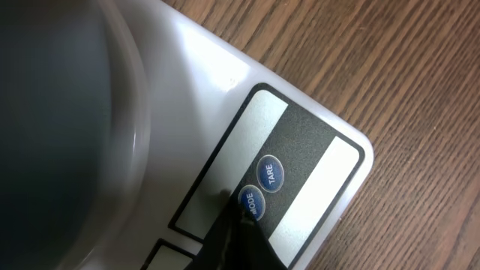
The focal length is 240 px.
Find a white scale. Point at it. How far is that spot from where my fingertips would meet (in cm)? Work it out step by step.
Where the fingertips would meet: at (238, 221), depth ≈ 9.5 cm
White scale: at (227, 109), depth ≈ 9.3 cm
Forward = object depth - fingertip depth = 9.3 - 9.5 = -0.2 cm
Right of the fingertips ≈ -0.4 cm
Down from the fingertips ≈ -4.4 cm
Distance = √(forward² + right² + down²) = √((-0.2)² + (-0.4)² + (-4.4)²) = 4.4 cm
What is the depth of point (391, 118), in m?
0.116
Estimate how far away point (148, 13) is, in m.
0.089
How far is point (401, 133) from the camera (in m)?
0.116
